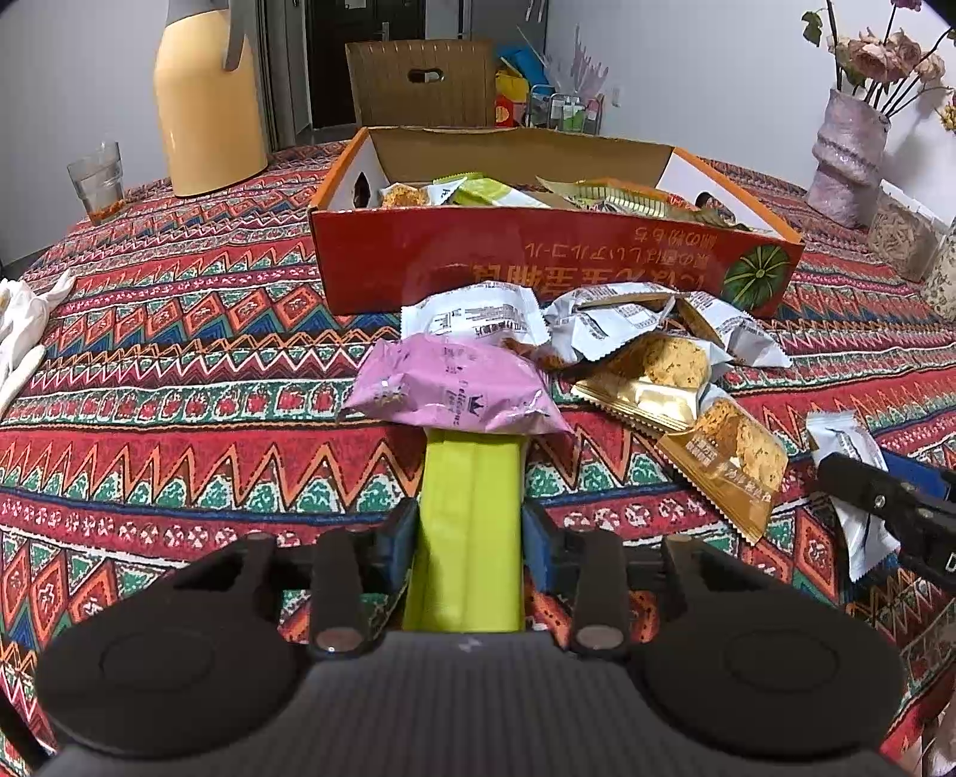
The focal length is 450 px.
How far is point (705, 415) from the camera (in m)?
0.17
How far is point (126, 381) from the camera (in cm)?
21.5
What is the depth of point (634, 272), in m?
0.25
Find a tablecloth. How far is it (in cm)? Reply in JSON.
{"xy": [180, 383], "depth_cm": 21.7}
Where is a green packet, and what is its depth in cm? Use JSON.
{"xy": [469, 514], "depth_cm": 14.9}
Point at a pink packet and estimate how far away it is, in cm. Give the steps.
Pixel: (457, 392)
Edge pixels: (357, 374), (548, 392)
Span in pixels = √((548 − 357)² + (392 − 374)²) = 192 px
Physical span ≈ 7.4 cm
Depth = focal length × physical span ÷ span in pixels = 450 × 7.4 ÷ 192 = 17.3 cm
